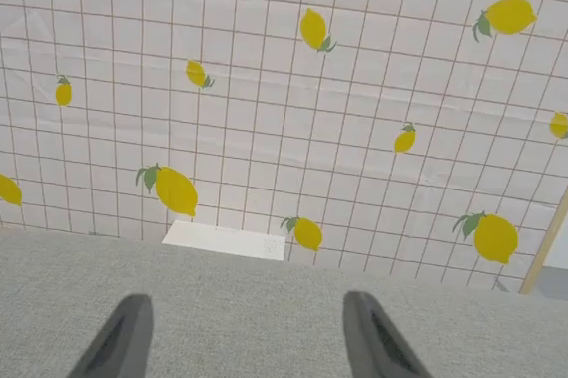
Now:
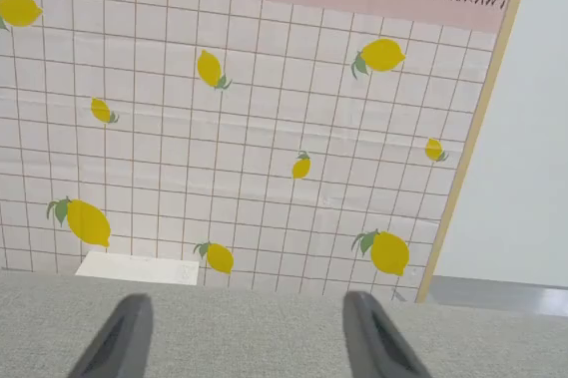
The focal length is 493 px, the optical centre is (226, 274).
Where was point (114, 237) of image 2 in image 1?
[200, 207]
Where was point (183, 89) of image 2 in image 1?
[283, 51]
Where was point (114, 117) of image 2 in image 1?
[209, 81]
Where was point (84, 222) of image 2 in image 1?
[172, 191]
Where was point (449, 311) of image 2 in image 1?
out of view
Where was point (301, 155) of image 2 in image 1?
[407, 126]
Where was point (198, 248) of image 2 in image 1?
[285, 223]
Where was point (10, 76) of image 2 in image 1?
[107, 36]
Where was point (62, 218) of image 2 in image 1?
[150, 186]
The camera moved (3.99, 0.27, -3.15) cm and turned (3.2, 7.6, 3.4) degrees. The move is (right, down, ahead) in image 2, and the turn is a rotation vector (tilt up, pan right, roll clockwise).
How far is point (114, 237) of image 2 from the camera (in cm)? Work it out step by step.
Match in image 1: (200, 207)
Lens distortion: small
Corrected for the turn = (200, 207) rotated by (-3.2, -7.6, -3.4) degrees = (131, 238)
Disparity in x = 131 - 114 = 17 px
Pixels from centre = 131 - 226 = -95 px
Depth = (focal length * move right - pixels from centre * move ahead) / disparity = (493 * 3.99 - (-95) * (-3.15)) / 17 = (1967.07 - 299.25) / 17 = 1667.82 / 17 = 98.1 cm
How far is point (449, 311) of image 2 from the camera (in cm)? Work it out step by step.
Match in image 1: out of view, so can't triangulate
Estimated depth ≈ 46.3 cm
